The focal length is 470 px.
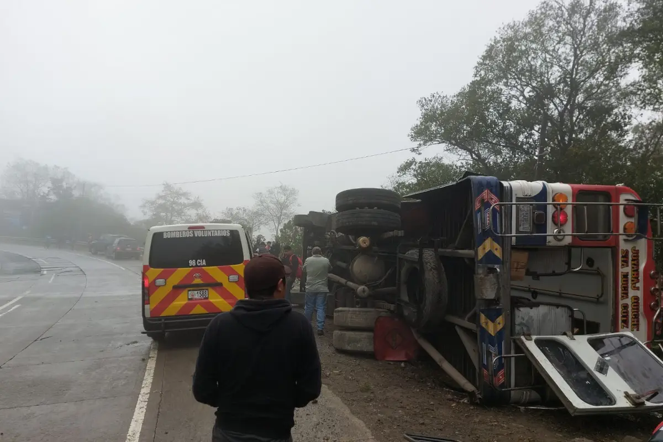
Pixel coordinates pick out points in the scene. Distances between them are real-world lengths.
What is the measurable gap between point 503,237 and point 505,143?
21.2m

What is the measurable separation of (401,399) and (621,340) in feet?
7.66

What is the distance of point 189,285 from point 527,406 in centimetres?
525

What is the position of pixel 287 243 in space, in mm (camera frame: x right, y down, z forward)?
(-1880, 958, 20328)

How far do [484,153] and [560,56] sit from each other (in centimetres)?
573

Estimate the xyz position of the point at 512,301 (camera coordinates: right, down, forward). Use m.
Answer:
(2.05, 0.91, 5.38)

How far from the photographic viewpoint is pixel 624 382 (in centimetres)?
435

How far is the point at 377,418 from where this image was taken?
4641 millimetres

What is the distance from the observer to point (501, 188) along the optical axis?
16.2 ft

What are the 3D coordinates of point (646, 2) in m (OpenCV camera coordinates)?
(11.75, -8.16, 17.73)

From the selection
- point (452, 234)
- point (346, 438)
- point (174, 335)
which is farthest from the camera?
point (174, 335)

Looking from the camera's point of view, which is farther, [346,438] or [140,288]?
[140,288]

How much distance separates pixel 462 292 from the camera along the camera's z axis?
5.86 m

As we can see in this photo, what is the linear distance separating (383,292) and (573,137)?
57.4 feet

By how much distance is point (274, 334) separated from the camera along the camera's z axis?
2.10m

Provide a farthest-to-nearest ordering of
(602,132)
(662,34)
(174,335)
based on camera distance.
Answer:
(602,132) → (662,34) → (174,335)

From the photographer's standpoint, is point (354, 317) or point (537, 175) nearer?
point (354, 317)

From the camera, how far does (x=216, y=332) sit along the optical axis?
2.12 meters

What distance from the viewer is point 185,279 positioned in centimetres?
768

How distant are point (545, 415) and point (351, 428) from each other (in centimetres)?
197

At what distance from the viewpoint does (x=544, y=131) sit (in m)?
23.1

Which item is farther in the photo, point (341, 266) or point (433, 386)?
point (341, 266)

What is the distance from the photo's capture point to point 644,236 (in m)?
5.19
